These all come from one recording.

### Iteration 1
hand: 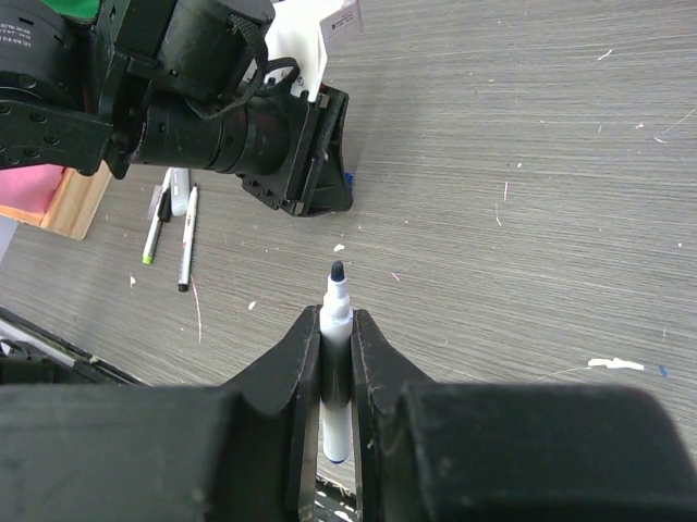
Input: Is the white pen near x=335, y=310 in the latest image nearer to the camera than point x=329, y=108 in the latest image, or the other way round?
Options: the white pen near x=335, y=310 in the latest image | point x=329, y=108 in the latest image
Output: the white pen near x=335, y=310 in the latest image
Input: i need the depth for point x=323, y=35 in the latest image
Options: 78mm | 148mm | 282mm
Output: 282mm

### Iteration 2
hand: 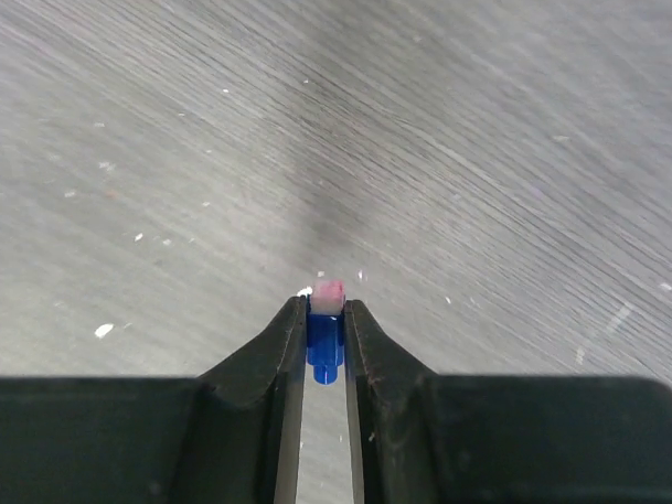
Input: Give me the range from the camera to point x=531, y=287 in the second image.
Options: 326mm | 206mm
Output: 206mm

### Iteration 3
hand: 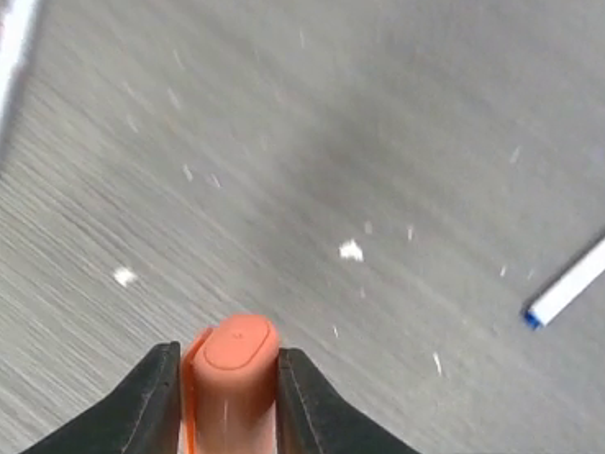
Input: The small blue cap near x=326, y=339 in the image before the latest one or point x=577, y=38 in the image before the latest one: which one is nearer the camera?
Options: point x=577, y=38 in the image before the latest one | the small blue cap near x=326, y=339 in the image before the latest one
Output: the small blue cap near x=326, y=339 in the image before the latest one

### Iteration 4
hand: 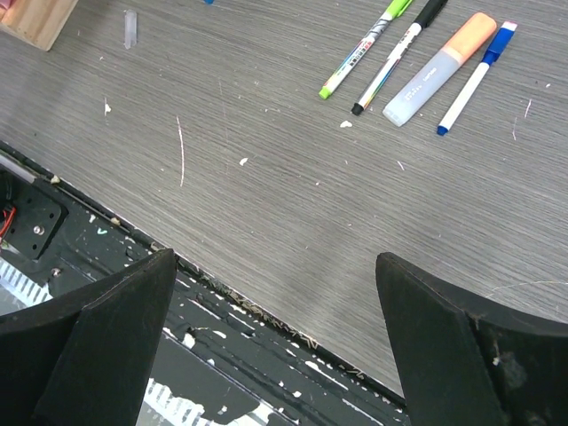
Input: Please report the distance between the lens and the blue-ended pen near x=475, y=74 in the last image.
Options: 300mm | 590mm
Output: 300mm
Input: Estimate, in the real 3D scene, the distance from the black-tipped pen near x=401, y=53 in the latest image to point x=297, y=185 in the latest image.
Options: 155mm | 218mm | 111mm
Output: 155mm

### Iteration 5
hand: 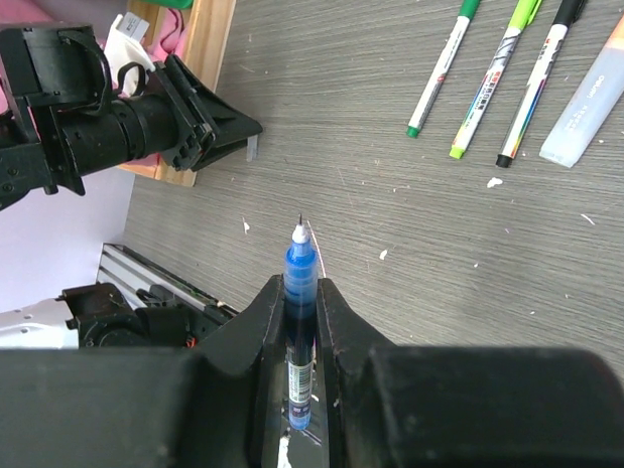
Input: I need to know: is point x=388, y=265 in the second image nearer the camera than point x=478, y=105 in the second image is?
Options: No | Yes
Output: No
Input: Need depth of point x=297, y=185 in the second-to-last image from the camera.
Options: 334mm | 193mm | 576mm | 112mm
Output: 334mm
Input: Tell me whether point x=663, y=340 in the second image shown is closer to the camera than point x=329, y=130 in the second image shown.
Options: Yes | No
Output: No
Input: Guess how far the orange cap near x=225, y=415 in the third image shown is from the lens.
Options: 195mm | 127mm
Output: 127mm
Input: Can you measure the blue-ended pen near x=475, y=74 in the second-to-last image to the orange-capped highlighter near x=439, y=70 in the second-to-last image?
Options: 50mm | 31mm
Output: 31mm
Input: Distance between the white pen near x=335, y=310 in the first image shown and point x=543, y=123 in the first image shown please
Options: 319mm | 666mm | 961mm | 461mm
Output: 319mm
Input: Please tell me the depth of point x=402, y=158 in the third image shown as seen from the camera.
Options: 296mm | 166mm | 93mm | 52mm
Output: 296mm
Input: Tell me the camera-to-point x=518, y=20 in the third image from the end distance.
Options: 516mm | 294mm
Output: 294mm
